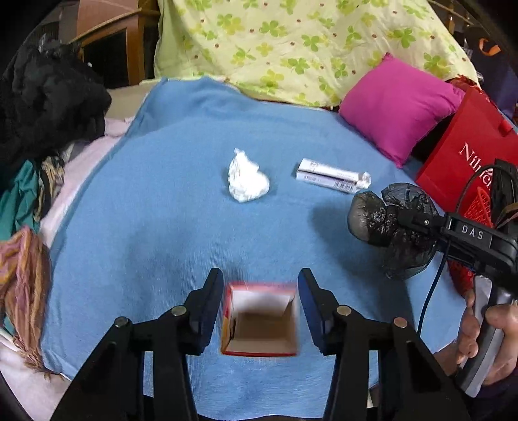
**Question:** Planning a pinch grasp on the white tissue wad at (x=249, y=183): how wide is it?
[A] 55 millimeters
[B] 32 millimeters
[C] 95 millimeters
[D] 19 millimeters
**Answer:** [A]

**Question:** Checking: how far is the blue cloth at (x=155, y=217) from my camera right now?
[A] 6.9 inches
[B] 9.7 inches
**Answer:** [B]

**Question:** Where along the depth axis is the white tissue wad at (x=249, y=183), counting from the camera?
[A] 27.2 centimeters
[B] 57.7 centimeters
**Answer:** [A]

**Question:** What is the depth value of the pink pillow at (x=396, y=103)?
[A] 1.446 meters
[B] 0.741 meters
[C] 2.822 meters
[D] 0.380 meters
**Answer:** [D]

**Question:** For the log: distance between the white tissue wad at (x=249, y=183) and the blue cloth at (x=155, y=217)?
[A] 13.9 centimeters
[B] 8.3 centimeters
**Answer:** [A]

